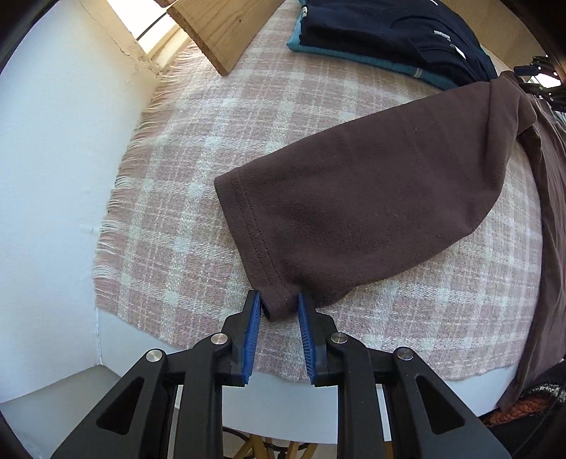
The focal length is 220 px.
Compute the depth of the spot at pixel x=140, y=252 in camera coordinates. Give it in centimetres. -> Measured from the camera, the spot at pixel x=140, y=252 is 14.0 cm away.
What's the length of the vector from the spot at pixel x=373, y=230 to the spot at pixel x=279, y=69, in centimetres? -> In the real scene, the spot at pixel x=373, y=230 and the spot at pixel x=279, y=69 are separated by 15.4 cm, point to point.
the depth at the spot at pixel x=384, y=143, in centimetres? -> In this image, the depth of the spot at pixel x=384, y=143 is roughly 12.3 cm.
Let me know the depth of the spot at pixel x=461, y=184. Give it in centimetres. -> The camera sees the spot at pixel x=461, y=184 at a depth of 11.8 cm.
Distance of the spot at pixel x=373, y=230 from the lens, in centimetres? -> The distance from the camera to the spot at pixel x=373, y=230 is 12.0 cm.
